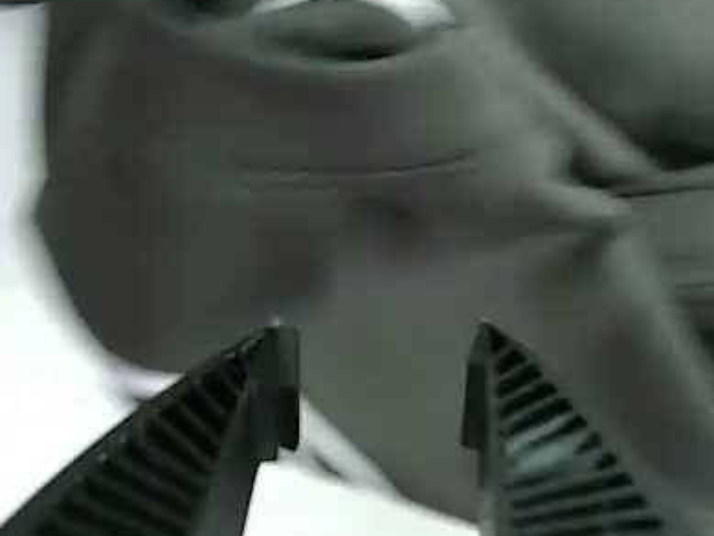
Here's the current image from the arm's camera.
What is the direct line distance between the spot at (579, 13) and the spot at (520, 489) (centimeters)?
Answer:
11.4 cm
Estimate the camera's range to the spot at (691, 276). (in centimeters)
Answer:
16.3 cm
Let me know the depth of the spot at (553, 424). (in centimeters)
Answer:
10.6 cm
What is the depth value of the spot at (13, 323) (centimeters)?
Answer:
20.0 cm
